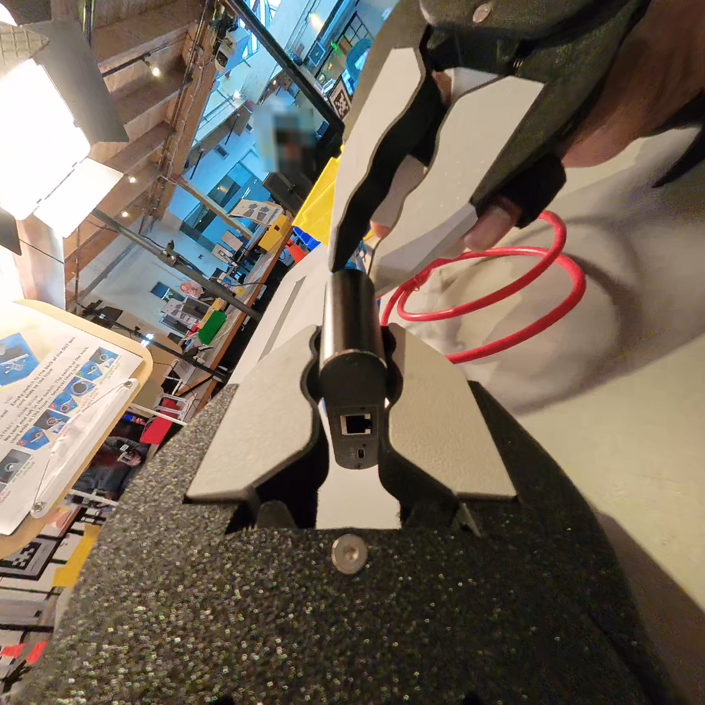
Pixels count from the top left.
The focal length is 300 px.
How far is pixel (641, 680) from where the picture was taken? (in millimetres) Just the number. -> 40
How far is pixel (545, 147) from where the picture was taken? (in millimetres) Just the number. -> 98
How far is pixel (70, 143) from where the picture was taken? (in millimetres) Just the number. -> 566
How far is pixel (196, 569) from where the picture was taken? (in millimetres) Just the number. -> 48
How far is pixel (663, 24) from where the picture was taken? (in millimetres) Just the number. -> 110
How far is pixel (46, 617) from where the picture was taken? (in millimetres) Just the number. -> 3963
